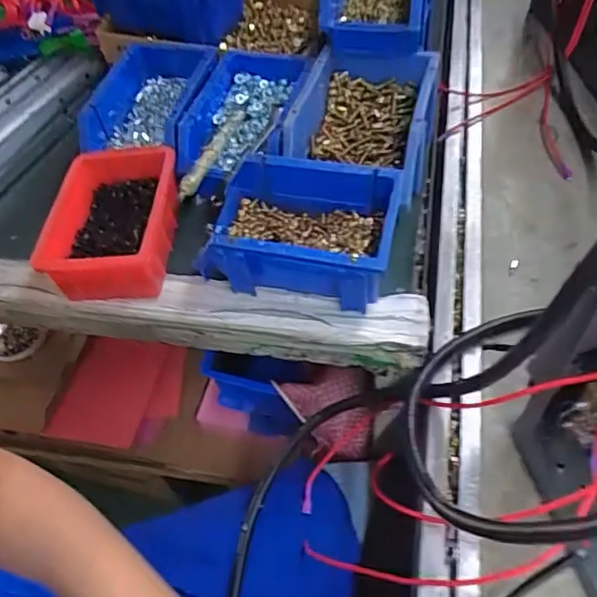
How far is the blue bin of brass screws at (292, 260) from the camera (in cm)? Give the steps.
Edges: (218, 215), (392, 245)
Real size ≈ 14.8 cm
Size in pixels = √((392 - 218)² + (245 - 215)²) = 177 px
Focal length ≈ 560 px
Distance from the camera = focal length × real size / size in pixels = 560 × 14.8 / 177 = 46.8 cm
